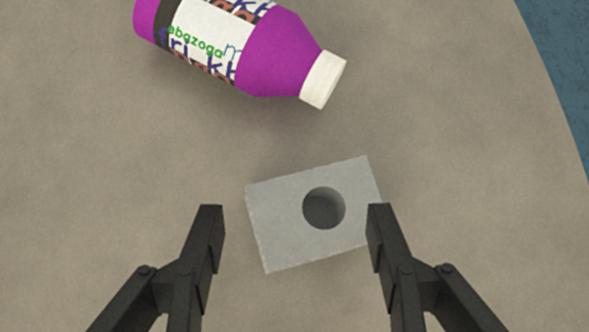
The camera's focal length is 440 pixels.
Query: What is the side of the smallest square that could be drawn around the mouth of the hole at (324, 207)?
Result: 2.2 cm.
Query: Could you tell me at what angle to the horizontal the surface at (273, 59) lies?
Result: 44°.
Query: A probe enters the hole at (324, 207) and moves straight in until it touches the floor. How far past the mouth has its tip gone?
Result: 2.2 cm.
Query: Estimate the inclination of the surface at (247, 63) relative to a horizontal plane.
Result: 52°.
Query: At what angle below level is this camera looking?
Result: 72°.
